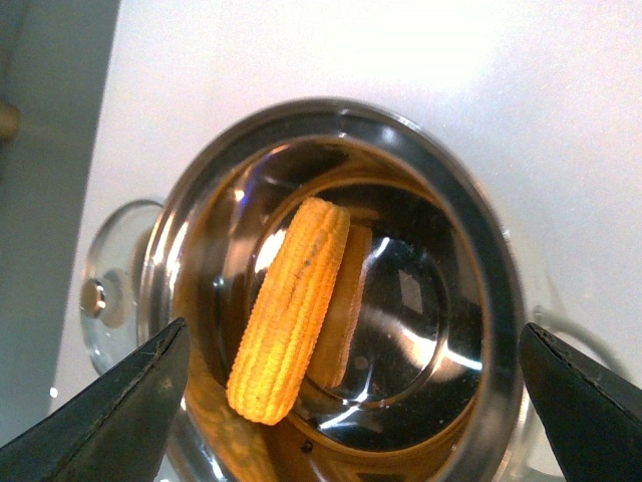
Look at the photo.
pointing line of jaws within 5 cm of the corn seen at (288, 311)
no
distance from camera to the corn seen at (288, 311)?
26.7 cm
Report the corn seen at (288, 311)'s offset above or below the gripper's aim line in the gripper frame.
down: 10.2 cm
